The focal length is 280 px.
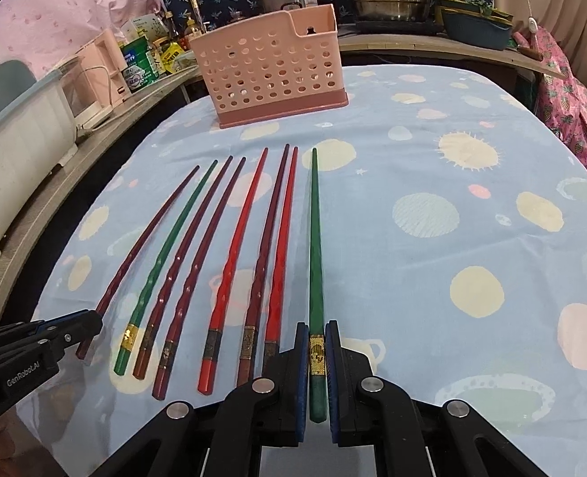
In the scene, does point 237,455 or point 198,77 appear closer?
point 237,455

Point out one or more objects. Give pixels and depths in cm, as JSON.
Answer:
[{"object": "green chopstick", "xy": [315, 240], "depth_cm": 18.7}]

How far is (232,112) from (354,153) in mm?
205

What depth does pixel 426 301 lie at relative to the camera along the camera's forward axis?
0.459 ft

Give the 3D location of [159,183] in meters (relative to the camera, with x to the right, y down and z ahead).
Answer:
(-0.168, -0.071, 0.313)

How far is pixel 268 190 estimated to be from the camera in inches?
9.50

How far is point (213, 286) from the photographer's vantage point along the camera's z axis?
18.5 centimetres

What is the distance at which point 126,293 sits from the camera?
0.205 metres

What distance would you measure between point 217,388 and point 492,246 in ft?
0.639

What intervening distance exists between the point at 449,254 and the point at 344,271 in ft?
0.228

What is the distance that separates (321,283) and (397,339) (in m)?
0.055

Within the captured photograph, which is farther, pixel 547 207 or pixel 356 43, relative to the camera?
pixel 356 43

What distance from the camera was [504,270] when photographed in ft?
0.448

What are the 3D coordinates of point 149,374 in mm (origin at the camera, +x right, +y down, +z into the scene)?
(-98, 87, 150)

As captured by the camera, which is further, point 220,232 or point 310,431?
point 220,232

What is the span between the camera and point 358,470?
3.60 inches

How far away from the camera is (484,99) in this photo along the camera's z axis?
299 millimetres

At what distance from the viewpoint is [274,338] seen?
0.148m
